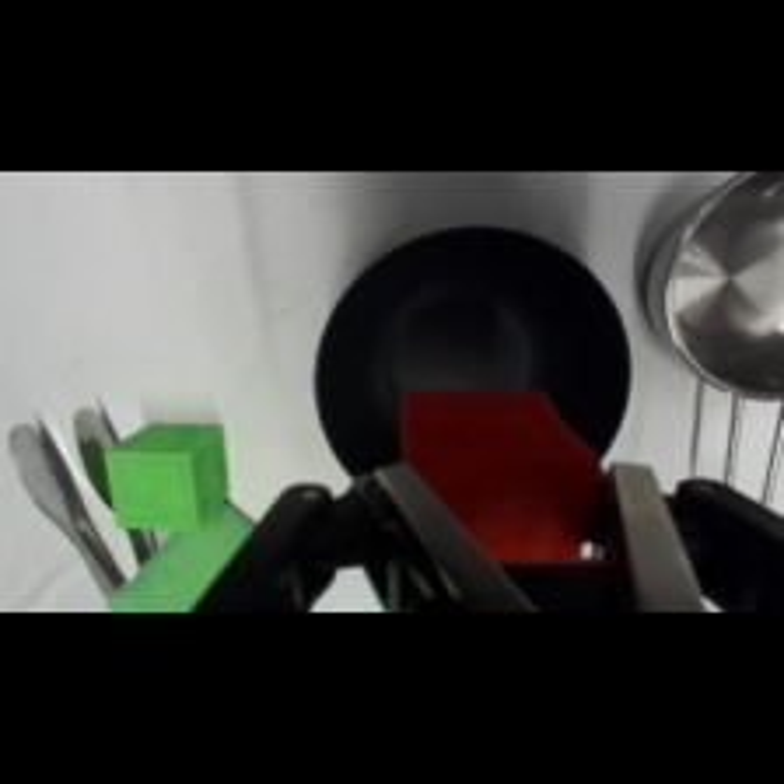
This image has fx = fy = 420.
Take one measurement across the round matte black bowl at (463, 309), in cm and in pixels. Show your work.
Real span ≈ 16.8 cm
Opposite edges: (320, 359), (624, 333)
Span in the image = √((624 − 320)² + (359 − 333)²) = 305 px
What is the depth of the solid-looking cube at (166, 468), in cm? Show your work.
Real span ≈ 7.3 cm
Opposite edges: (166, 425), (166, 530)
Span in the image = 530 − 425 = 105 px
Depth = focal length × real span ÷ span in the image = 420 × 7.3 ÷ 105 = 29.2 cm
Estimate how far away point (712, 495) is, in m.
0.11
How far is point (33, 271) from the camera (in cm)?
29.8
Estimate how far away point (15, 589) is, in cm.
36.8
